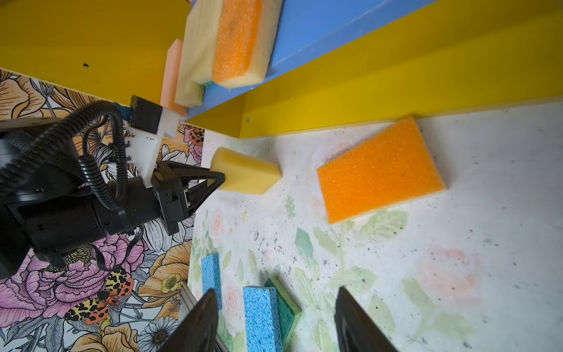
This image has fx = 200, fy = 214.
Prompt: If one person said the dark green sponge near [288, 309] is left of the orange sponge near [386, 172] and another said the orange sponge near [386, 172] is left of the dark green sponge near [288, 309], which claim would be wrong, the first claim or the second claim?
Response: The second claim.

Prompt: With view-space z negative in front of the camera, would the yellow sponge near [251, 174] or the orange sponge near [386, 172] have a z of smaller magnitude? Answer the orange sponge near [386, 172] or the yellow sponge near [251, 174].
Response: The orange sponge.

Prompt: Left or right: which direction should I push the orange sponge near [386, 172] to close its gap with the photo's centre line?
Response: Left.

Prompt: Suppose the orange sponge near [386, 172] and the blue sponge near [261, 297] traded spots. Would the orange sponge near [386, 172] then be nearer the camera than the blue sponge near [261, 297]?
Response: No.

